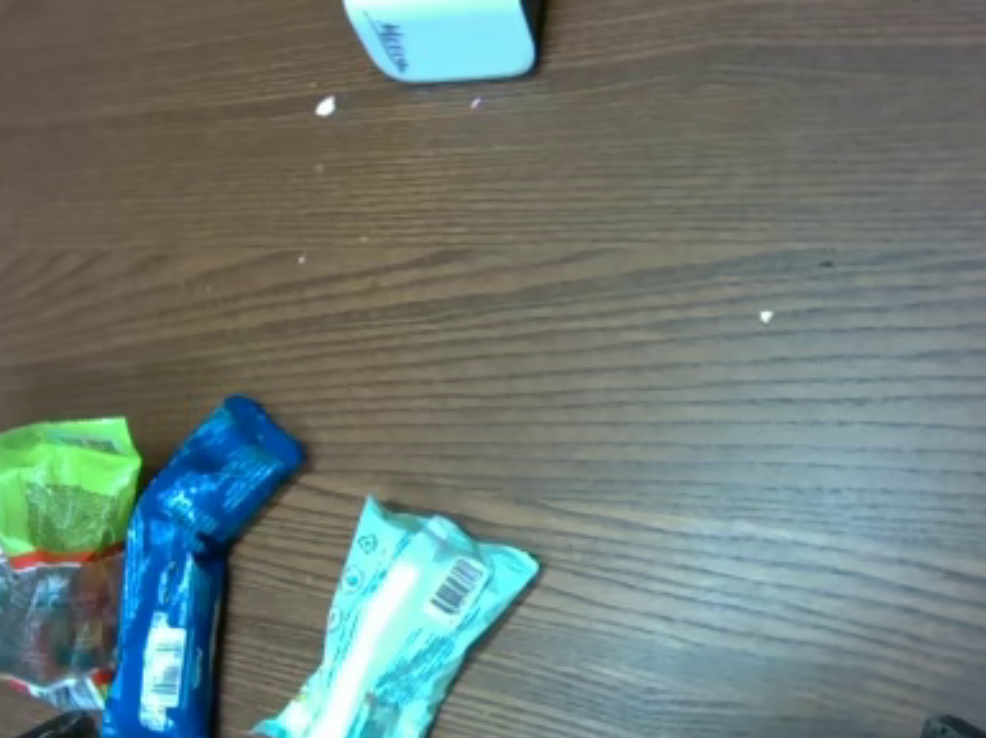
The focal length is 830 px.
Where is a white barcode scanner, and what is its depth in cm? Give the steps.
Location: (440, 49)
Edges: (364, 40), (535, 40)
Apparent size = 535 - 364 = 171 px
Real size ≈ 8.7 cm
Depth = focal length × real size / apparent size = 830 × 8.7 / 171 = 42.2 cm
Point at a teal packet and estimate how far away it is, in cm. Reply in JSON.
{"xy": [435, 583], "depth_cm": 34.9}
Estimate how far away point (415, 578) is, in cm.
34.8
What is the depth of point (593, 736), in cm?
34.8
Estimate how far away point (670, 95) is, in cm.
39.0
